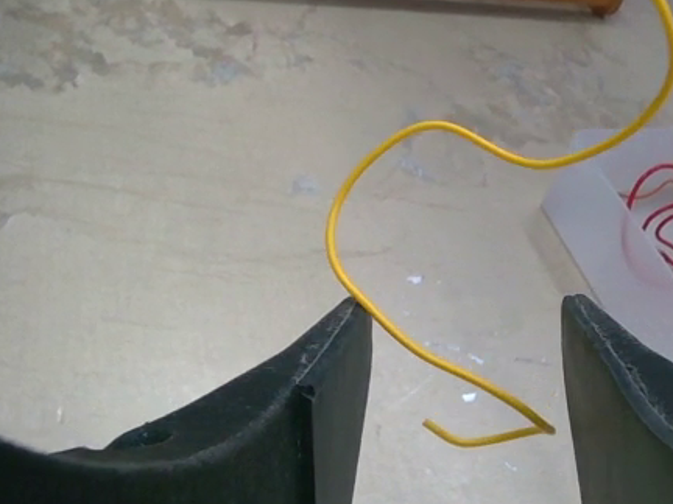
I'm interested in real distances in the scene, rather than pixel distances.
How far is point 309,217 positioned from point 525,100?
20.5cm

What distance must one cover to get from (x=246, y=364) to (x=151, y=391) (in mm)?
39

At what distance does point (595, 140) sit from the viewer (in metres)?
0.42

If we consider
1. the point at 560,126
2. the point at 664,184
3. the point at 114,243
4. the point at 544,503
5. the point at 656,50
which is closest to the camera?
the point at 544,503

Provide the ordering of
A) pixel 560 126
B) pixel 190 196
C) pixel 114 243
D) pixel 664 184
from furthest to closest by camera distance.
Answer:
pixel 560 126
pixel 664 184
pixel 190 196
pixel 114 243

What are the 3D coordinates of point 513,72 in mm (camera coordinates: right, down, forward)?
(135, -138, 500)

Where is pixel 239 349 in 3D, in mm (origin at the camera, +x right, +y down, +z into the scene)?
(-42, 43, 318)

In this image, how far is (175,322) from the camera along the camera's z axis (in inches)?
12.73

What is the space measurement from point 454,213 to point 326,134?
94 millimetres

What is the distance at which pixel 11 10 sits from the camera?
45.7cm

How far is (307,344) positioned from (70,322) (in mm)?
230

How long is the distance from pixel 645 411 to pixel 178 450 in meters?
0.05

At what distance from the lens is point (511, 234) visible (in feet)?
1.27

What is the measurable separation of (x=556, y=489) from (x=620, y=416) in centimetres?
22.7

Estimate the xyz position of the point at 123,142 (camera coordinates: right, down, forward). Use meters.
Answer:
(-0.112, -0.060, 0.395)

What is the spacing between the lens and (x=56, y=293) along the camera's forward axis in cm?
32.7

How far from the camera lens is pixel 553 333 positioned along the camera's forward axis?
0.34 meters

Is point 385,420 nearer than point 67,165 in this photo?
Yes

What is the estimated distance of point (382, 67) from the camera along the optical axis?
0.48m

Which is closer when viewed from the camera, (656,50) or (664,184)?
(664,184)

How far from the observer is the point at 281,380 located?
99 millimetres

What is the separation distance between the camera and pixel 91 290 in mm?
330

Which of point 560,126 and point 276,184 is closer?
point 276,184
